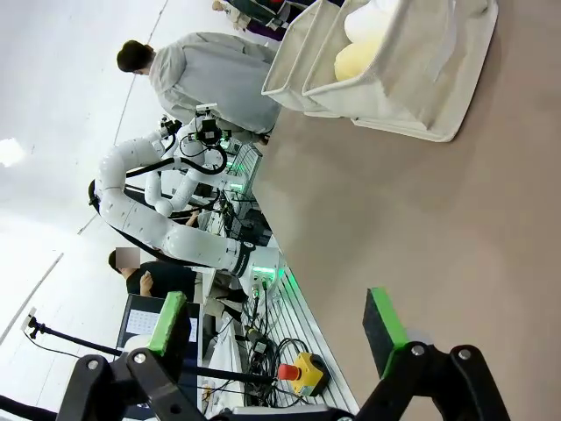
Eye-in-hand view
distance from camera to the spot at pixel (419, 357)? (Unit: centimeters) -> 9.2 centimeters
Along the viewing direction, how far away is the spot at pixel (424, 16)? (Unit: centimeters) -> 26.1 centimeters
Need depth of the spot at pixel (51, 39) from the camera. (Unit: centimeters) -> 311.5 centimeters
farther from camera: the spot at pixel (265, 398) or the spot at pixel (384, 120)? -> the spot at pixel (265, 398)
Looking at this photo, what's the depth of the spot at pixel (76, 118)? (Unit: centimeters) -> 377.5 centimeters
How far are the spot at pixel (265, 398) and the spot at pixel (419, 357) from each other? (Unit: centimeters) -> 92.1 centimeters
